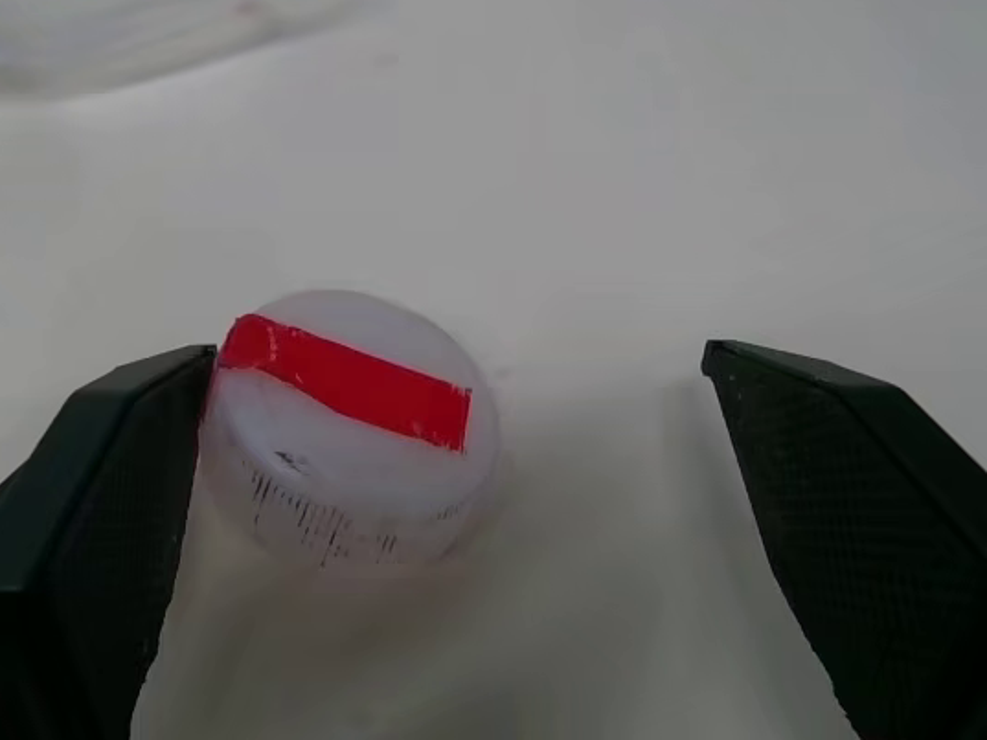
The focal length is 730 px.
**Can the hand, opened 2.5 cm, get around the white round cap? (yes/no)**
no

